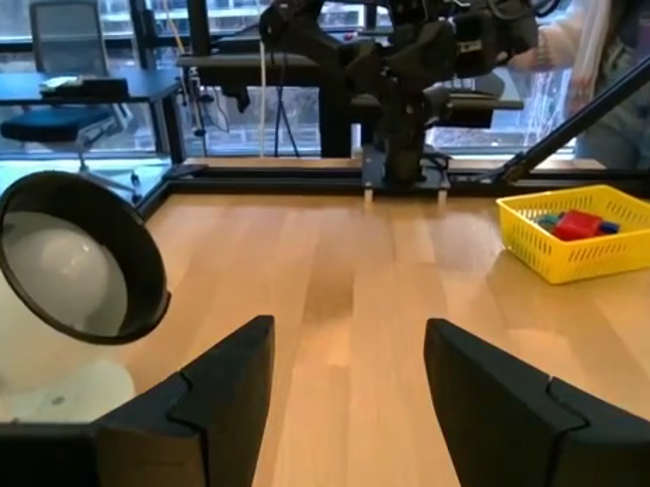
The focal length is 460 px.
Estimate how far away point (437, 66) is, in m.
0.476
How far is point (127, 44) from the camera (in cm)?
320.3
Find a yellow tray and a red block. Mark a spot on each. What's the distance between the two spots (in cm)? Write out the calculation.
Yellow tray: pixel (565, 261), depth ≈ 44.3 cm
Red block: pixel (577, 226), depth ≈ 47.2 cm
Offset in the image plane ≈ 4.7 cm
Depth offset = 47.2 - 44.3 = 2.9 cm
Straight-line distance = √(offset in the image plane² + depth offset²) = √(4.7² + 2.9²) = 5.5 cm
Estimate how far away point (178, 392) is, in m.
0.068
